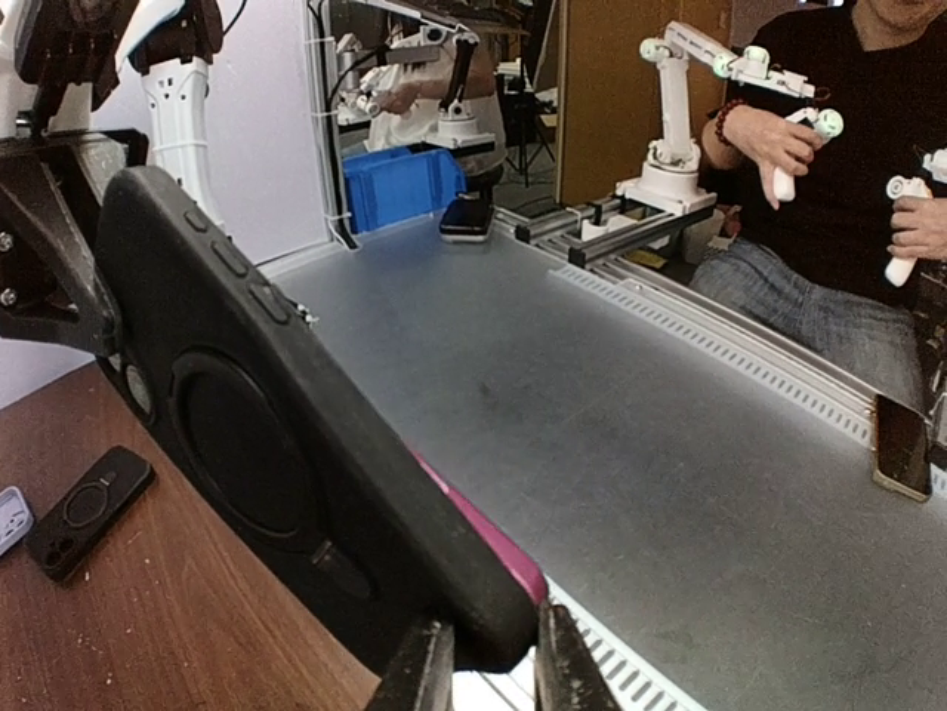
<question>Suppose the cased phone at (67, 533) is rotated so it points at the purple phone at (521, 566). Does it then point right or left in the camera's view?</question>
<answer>right</answer>
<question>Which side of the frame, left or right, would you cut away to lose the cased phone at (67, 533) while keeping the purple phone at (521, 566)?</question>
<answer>left</answer>
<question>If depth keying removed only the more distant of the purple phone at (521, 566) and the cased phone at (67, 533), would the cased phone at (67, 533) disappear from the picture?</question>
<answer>yes</answer>
